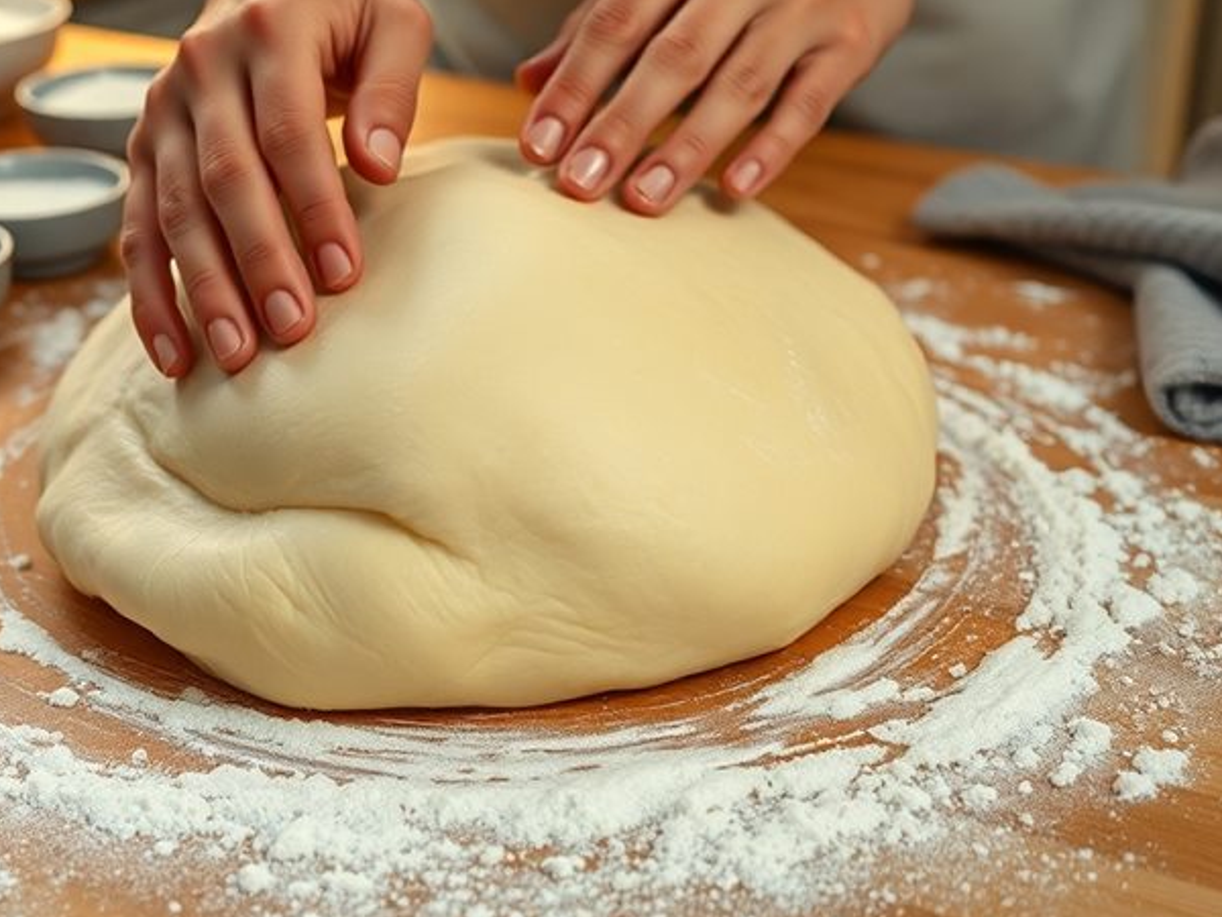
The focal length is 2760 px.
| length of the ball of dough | 329 mm |
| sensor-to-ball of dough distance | 991 mm |
